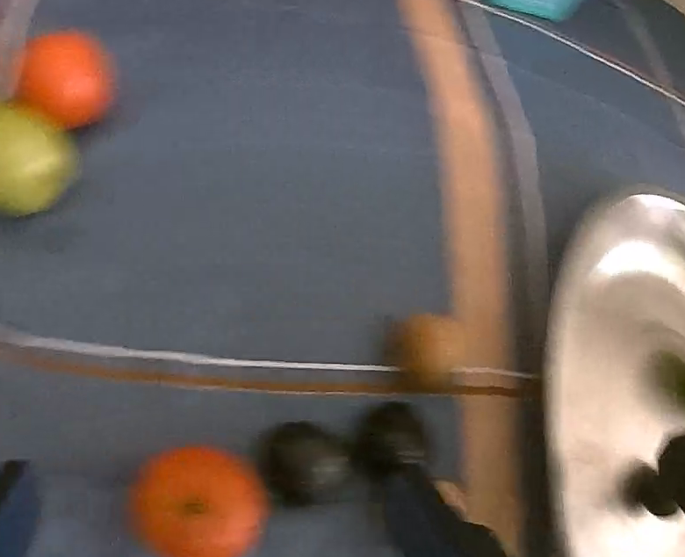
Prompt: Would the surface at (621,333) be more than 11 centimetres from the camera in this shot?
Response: yes

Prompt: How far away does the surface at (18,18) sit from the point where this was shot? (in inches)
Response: 7.8 inches

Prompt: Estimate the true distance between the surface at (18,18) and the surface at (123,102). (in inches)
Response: 3.1 inches

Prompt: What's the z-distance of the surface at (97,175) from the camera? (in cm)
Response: 18.3 centimetres

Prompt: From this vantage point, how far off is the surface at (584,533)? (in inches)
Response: 7.8 inches

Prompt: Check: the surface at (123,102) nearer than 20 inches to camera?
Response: yes

